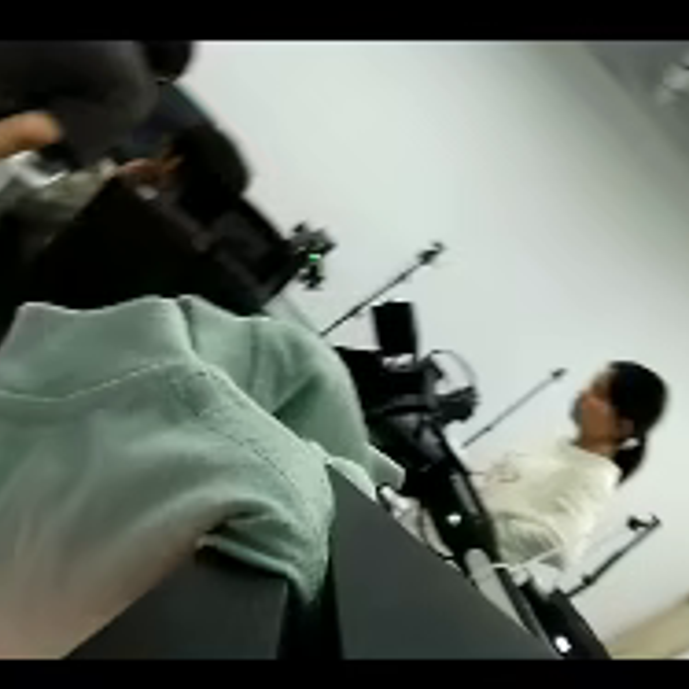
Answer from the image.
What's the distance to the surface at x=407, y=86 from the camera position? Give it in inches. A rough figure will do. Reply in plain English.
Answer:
The surface at x=407, y=86 is at a depth of 171 inches.
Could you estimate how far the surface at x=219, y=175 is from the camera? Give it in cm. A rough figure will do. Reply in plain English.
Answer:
Along the camera's viewing axis, the surface at x=219, y=175 is 131 centimetres out.
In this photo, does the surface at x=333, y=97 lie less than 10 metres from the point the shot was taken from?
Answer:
Yes
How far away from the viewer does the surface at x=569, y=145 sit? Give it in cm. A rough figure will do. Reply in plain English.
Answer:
From where the picture was taken, the surface at x=569, y=145 is about 446 centimetres away.
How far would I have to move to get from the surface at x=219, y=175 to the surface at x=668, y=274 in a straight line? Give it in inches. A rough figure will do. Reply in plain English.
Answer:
The Euclidean distance from the surface at x=219, y=175 to the surface at x=668, y=274 measures 148 inches.
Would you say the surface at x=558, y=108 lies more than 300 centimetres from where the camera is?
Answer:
Yes
